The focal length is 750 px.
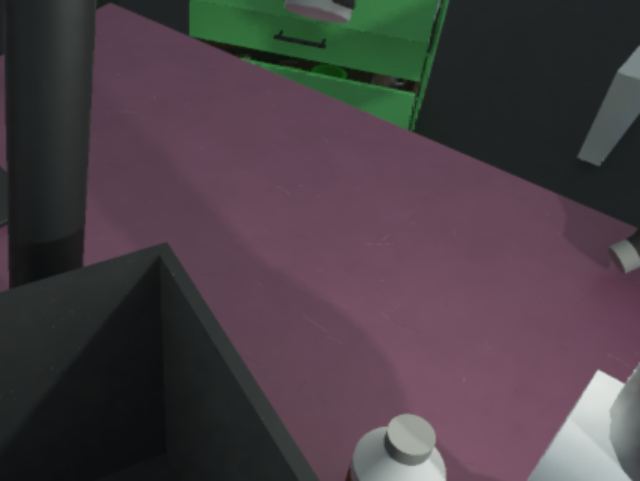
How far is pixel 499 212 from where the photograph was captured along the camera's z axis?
2.798ft

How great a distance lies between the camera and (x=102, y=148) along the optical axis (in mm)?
857

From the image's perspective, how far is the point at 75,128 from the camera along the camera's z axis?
1.376 ft

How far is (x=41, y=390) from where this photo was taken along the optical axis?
0.445m

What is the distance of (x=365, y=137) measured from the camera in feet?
3.055

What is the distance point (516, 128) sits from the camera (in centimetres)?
227.8

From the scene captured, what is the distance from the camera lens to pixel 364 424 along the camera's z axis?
2.041ft

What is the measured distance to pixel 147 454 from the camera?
0.559 metres
